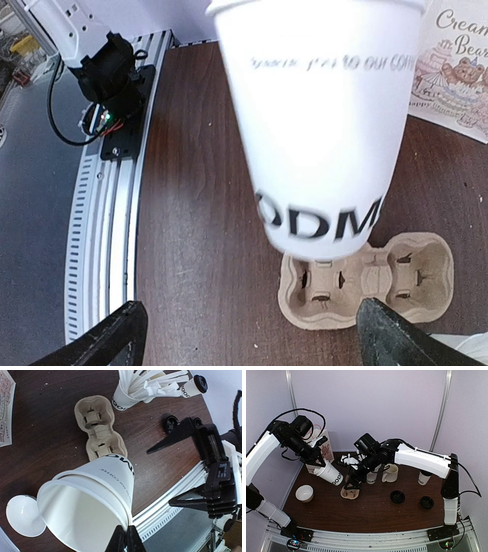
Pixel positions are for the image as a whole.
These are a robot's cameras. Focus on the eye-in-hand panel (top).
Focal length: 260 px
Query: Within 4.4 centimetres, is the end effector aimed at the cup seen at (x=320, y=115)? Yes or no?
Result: no
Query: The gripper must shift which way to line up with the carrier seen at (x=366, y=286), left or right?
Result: Right.
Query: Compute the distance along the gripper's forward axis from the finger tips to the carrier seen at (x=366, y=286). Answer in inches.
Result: Estimated 4.5 inches.
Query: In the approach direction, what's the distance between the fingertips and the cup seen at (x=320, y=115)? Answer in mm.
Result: I'd say 14 millimetres.
